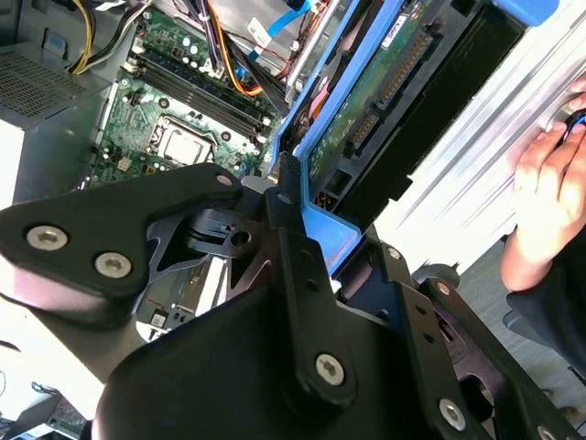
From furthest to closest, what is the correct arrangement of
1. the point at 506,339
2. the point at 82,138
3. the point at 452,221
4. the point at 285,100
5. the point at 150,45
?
the point at 506,339
the point at 452,221
the point at 82,138
the point at 150,45
the point at 285,100

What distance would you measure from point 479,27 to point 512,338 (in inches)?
84.04

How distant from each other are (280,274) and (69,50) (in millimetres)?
416

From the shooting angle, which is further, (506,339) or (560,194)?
(506,339)

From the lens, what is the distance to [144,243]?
76 mm

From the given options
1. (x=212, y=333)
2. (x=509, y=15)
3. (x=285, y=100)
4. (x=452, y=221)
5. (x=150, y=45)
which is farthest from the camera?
(x=452, y=221)

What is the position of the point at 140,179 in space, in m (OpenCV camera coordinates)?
(-0.039, -0.010, 0.093)

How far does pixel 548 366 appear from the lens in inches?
75.83

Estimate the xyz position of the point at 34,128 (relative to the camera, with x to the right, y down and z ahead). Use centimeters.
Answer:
(-20.0, -6.8, 27.8)

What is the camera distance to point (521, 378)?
94 millimetres

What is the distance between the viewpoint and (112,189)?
85 mm

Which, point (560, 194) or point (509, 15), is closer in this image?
point (509, 15)

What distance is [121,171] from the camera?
43.9 centimetres

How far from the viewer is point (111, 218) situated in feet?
0.255

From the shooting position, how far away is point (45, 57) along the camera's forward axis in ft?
1.201

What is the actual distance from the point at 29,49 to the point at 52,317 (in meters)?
0.413

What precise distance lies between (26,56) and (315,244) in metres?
0.396

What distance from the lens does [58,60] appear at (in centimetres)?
37.4

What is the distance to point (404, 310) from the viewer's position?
0.309 ft

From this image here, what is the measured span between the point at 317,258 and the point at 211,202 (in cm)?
3.4

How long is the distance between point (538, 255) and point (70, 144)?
0.591m

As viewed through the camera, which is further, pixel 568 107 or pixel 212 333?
pixel 568 107

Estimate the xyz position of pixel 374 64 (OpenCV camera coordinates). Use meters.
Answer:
(0.029, -0.053, 0.126)
